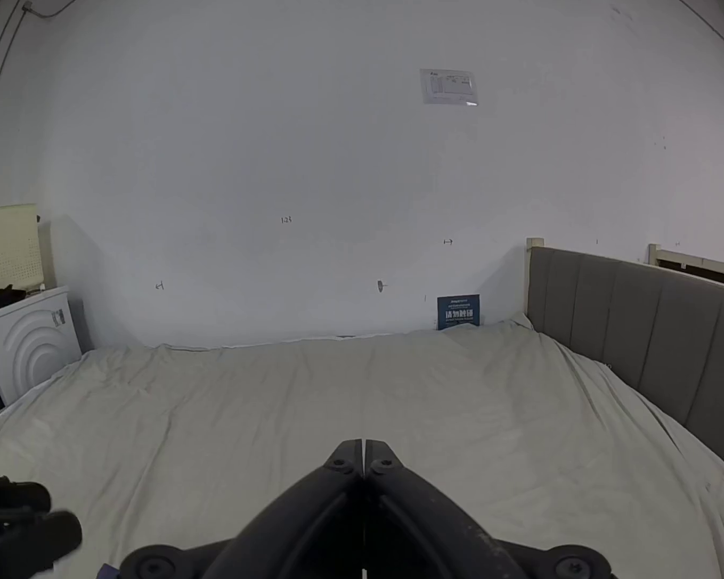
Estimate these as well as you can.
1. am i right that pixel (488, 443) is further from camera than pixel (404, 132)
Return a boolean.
false
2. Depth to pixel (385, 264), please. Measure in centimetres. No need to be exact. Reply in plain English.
The image puts pixel (385, 264) at a depth of 115 centimetres.
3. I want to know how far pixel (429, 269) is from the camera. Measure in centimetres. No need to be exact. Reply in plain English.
From where the picture was taken, pixel (429, 269) is about 115 centimetres away.
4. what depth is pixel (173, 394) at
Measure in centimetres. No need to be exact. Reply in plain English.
From the viewpoint of this photo, pixel (173, 394) is 72 centimetres away.
